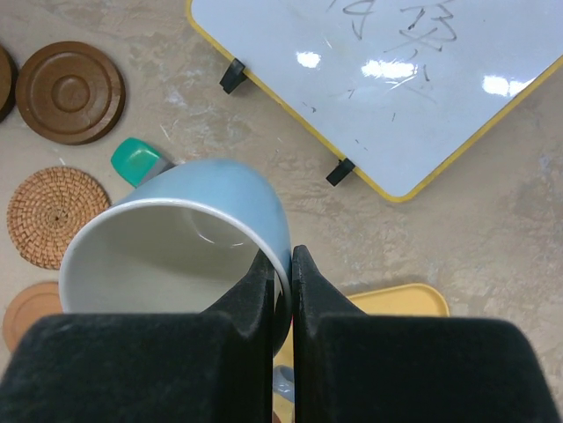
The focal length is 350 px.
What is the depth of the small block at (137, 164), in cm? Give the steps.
True span ≈ 4.4 cm
Opposite edges: (124, 178), (154, 148)
Span in pixels = sqrt((154 - 124)^2 + (178 - 148)^2) = 42 px
Depth = focal length * true span / span in pixels = 350 * 4.4 / 42 = 36.7 cm
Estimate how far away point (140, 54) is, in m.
0.375
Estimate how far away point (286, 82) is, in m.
0.341
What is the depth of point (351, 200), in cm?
37.6
